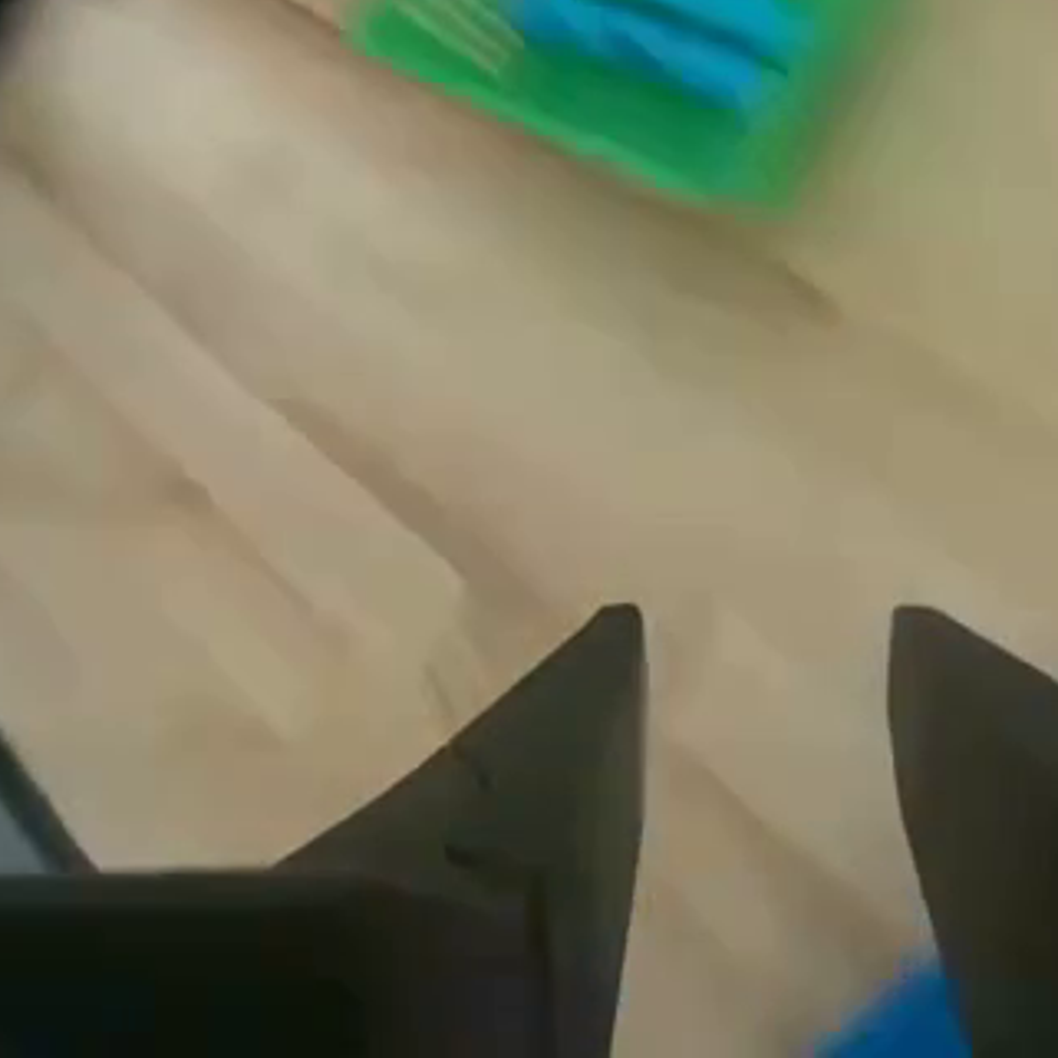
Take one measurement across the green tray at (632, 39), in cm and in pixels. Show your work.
Actual span ≈ 15.9 cm
Endpoints: (354, 39), (868, 39)
Span in the image = 868 - 354 = 514 px
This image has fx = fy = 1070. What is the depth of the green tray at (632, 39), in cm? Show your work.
Depth = focal length * actual span / span in the image = 1070 * 15.9 / 514 = 33.1 cm
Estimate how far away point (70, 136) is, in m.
0.506
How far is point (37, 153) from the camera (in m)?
0.516
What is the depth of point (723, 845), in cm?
30.3
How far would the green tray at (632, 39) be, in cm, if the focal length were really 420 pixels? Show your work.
Depth = focal length * actual span / span in the image = 420 * 15.9 / 514 = 13.0 cm
